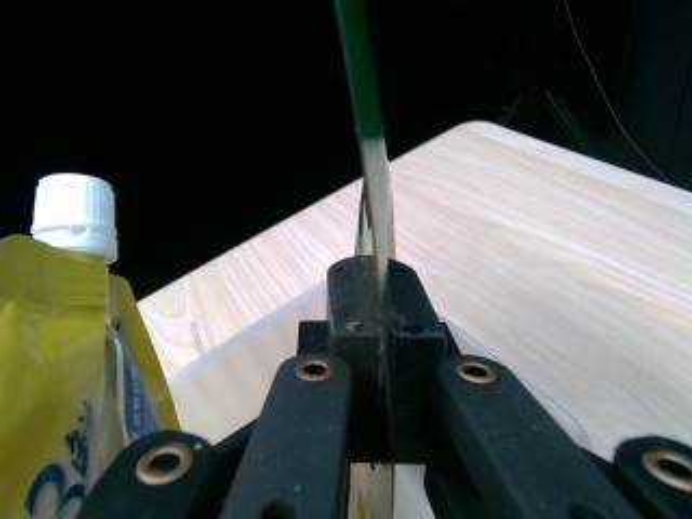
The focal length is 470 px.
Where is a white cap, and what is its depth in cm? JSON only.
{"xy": [74, 215], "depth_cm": 11.9}
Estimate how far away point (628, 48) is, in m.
1.049
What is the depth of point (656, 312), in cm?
26.8
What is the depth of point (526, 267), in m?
0.321
